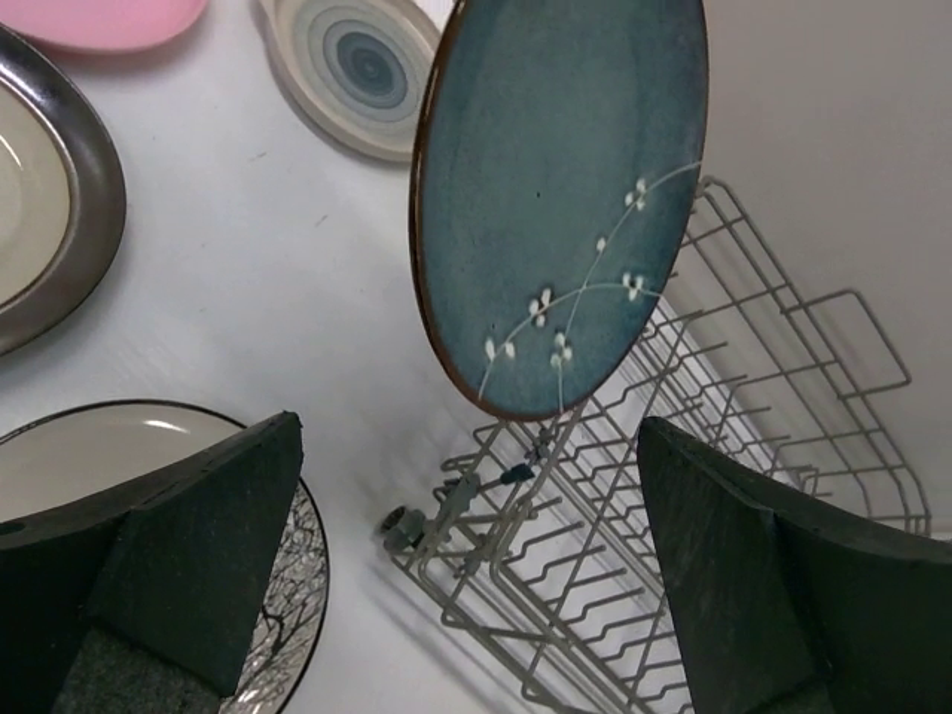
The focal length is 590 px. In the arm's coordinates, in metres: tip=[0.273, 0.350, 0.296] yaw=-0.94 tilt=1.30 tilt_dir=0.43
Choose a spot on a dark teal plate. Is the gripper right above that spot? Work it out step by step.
Dark teal plate: pixel (560, 140)
Going straight down, the gripper lands at: (220, 510)
Offset right in the image: about 0.054 m
Offset up in the image: about 0.130 m
Image right, in the arm's axes = (cos(yaw), sin(yaw)) = (cos(-0.94), sin(-0.94)) = (0.590, -0.808)
Image up, in the arm's axes = (-sin(yaw), cos(yaw)) = (0.808, 0.590)
Move = offset right * image right + offset up * image up = 0.054 * (0.590, -0.808) + 0.130 * (0.808, 0.590) = (0.137, 0.033) m
Target = tip + move = (0.273, 0.350) + (0.137, 0.033) = (0.410, 0.383) m
Length of the move = sqrt(0.137^2 + 0.033^2) = 0.141 m
Lined up (within 0.02 m)? 0.141 >= 0.02, so no
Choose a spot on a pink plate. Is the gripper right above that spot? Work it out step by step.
Pink plate: pixel (84, 26)
Going straight down, the gripper lands at: (220, 510)
Offset right in the image: about -0.137 m
Offset up in the image: about 0.296 m
Image right, in the arm's axes = (cos(yaw), sin(yaw)) = (cos(-0.94), sin(-0.94)) = (0.590, -0.808)
Image up, in the arm's axes = (-sin(yaw), cos(yaw)) = (0.808, 0.590)
Move = offset right * image right + offset up * image up = -0.137 * (0.590, -0.808) + 0.296 * (0.808, 0.590) = (0.158, 0.285) m
Target = tip + move = (0.273, 0.350) + (0.158, 0.285) = (0.431, 0.635) m
Length of the move = sqrt(0.158^2 + 0.285^2) = 0.326 m
Lined up (within 0.02 m)? 0.326 >= 0.02, so no
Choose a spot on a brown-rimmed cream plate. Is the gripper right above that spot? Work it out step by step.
Brown-rimmed cream plate: pixel (61, 170)
Going straight down, the gripper lands at: (220, 510)
Offset right in the image: about -0.124 m
Offset up in the image: about 0.185 m
Image right, in the arm's axes = (cos(yaw), sin(yaw)) = (cos(-0.94), sin(-0.94)) = (0.590, -0.808)
Image up, in the arm's axes = (-sin(yaw), cos(yaw)) = (0.808, 0.590)
Move = offset right * image right + offset up * image up = -0.124 * (0.590, -0.808) + 0.185 * (0.808, 0.590) = (0.076, 0.209) m
Target = tip + move = (0.273, 0.350) + (0.076, 0.209) = (0.349, 0.559) m
Length of the move = sqrt(0.076^2 + 0.209^2) = 0.222 m
Lined up (within 0.02 m)? 0.222 >= 0.02, so no
